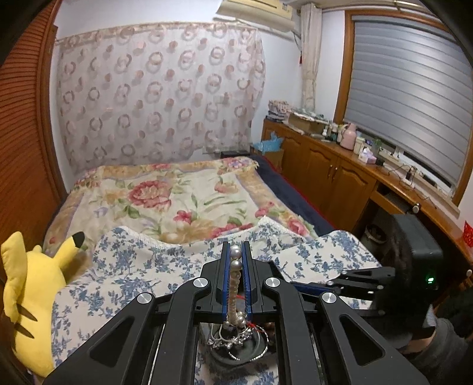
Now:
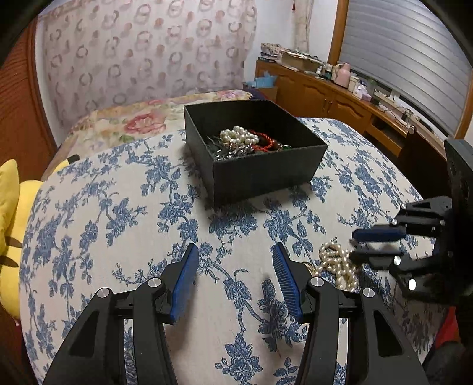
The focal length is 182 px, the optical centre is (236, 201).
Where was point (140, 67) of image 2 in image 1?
[150, 120]
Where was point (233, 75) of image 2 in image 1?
[240, 136]
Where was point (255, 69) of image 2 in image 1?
[262, 129]
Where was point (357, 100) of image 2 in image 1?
[362, 166]
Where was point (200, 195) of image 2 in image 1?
[206, 360]
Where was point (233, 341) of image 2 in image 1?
out of view
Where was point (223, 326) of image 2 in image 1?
out of view
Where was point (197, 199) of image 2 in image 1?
[203, 364]
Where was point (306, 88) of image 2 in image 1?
[312, 152]
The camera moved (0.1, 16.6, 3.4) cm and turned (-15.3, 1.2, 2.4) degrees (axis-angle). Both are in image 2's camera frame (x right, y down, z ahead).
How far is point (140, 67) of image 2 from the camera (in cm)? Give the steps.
Same point in image 1: (150, 120)
Lens distortion: too large to triangulate
Estimated depth ≈ 125.9 cm
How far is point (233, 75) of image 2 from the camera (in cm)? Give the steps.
Same point in image 1: (240, 136)
Lens distortion: too large to triangulate
Estimated depth ≈ 176.9 cm
